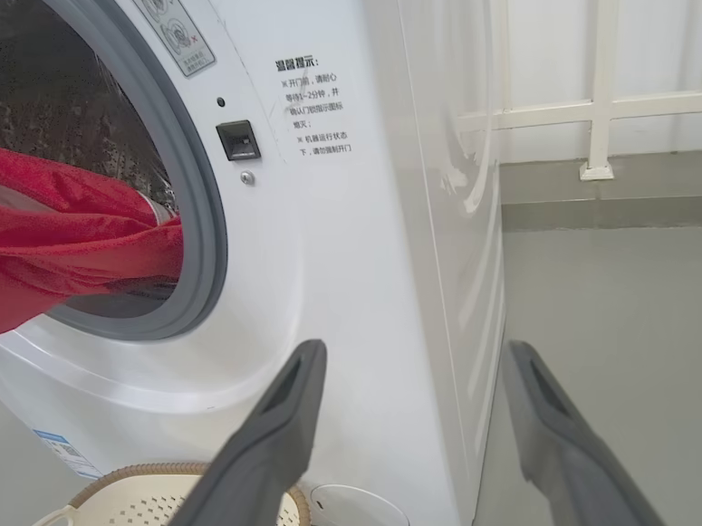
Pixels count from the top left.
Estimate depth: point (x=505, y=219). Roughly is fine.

87 centimetres

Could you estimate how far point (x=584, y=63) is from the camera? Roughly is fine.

78 centimetres

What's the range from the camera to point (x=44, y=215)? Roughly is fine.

32 centimetres

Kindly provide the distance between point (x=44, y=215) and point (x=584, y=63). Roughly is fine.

85 centimetres

